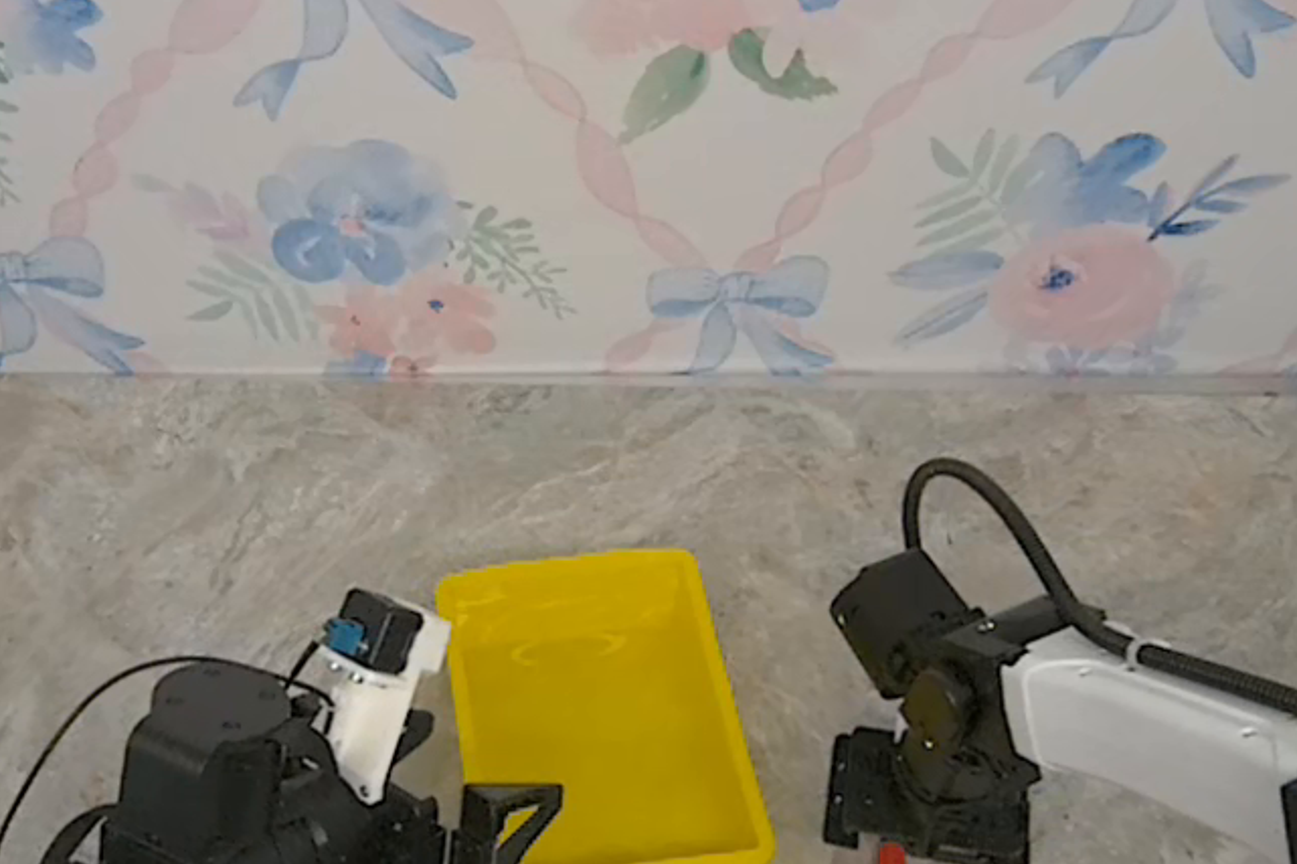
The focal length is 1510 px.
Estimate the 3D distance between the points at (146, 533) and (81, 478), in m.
0.081
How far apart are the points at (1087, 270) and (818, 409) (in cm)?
23.3
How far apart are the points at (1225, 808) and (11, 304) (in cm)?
96.7
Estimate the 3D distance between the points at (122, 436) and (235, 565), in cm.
16.8
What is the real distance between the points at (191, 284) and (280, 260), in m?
0.077
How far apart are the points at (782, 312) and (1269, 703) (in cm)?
68.3
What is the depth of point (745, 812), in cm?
90.8
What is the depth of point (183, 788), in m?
0.595
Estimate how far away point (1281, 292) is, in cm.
119.9
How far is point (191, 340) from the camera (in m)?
1.230
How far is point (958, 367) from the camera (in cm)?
125.4
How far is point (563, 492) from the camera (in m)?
1.161
